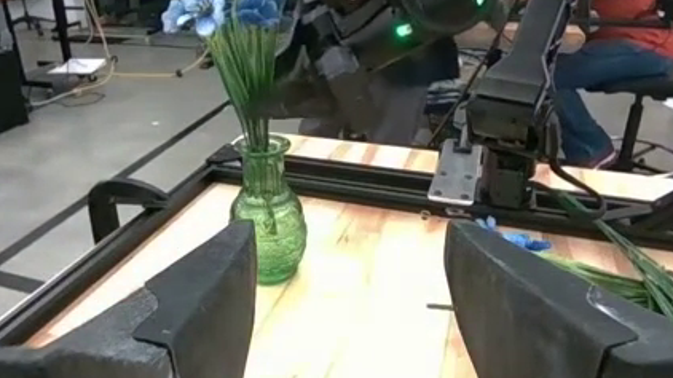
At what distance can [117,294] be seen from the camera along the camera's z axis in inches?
18.65

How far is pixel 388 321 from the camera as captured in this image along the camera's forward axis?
1.477 feet

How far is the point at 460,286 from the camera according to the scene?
0.10m

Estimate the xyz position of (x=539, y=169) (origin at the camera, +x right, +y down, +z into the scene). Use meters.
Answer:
(0.274, -0.027, 0.716)

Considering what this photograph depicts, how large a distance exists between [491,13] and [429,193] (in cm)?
27.0

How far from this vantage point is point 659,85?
1951mm

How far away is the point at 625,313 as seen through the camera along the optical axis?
0.07 metres

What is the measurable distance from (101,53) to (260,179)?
4906mm

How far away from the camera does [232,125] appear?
11.026ft

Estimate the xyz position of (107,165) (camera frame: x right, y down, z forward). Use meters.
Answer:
(-1.281, -0.133, 2.803)

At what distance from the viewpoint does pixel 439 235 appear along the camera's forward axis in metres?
0.57

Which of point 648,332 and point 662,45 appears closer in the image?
point 648,332

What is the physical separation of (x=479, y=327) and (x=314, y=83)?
0.979 feet

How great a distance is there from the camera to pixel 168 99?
382.3cm

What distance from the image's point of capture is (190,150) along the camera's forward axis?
9.857 feet

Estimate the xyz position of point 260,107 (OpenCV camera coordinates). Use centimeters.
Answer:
(-5.9, -6.3, 39.2)

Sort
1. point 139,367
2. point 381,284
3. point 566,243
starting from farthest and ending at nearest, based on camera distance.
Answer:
point 566,243 → point 381,284 → point 139,367

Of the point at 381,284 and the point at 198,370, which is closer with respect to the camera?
the point at 198,370

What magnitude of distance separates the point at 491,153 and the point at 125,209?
0.43 meters

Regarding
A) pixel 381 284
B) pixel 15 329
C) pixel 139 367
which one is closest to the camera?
pixel 139 367

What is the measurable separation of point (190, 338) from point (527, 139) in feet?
1.71

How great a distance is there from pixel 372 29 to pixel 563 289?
322mm

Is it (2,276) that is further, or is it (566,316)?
(2,276)
